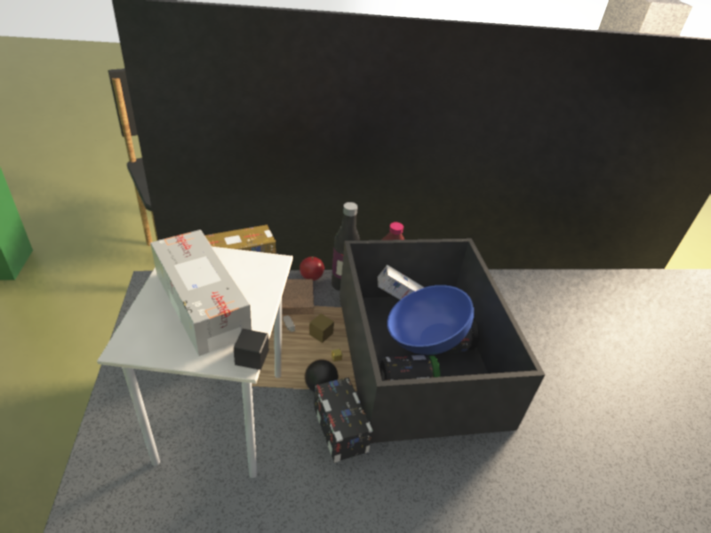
**Checking: how far is the surface at <377, 326> from my camera right now?
A. 117.5 centimetres
B. 61.2 centimetres**
A

**From the camera, how far is the ball at <320, 373>?
A. 55.0 centimetres
B. 97.8 centimetres**
B

**Kindly provide the distance between the box at <298, 298> and the block at <251, 349>.
A. 53.2 centimetres
B. 302.2 centimetres
C. 94.9 centimetres
D. 169.3 centimetres**
A

**is the block at <251, 349> more distant from the lens than the box at <298, 298>
A. No
B. Yes**
A

**I'd like the distance from the camera to the surface at <404, 286>.
A. 58.1 centimetres
B. 437.9 centimetres
C. 113.9 centimetres
D. 223.4 centimetres**
C

**Q: distance between the surface at <77, 276> and the ball at <320, 373>?
A. 337.0 centimetres
B. 94.9 centimetres
C. 178.8 centimetres
D. 50.3 centimetres**
C

**Camera distance of the surface at <477, 350>?
A. 114.5 centimetres
B. 57.2 centimetres**
A

**For this image, determine the depth of the surface at <353, 313>.
A. 223.4 centimetres
B. 105.0 centimetres**
B

